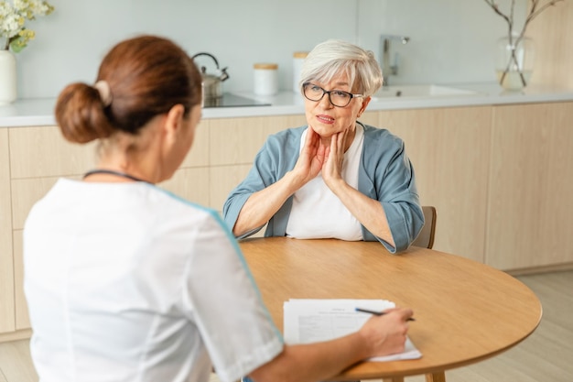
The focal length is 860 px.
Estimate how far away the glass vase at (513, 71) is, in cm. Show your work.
Edges: (507, 36), (507, 89)
Actual size ≈ 27.4 cm
Size in pixels = 89 − 36 = 53 px
Depth = focal length × actual size / size in pixels = 860 × 27.4 / 53 = 444.6 cm
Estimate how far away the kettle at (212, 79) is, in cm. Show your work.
Edges: (202, 52), (216, 99)
Actual size ≈ 21.6 cm
Size in pixels = √((216 − 202)² + (99 − 52)²) = 49 px
Depth = focal length × actual size / size in pixels = 860 × 21.6 / 49 = 379.1 cm
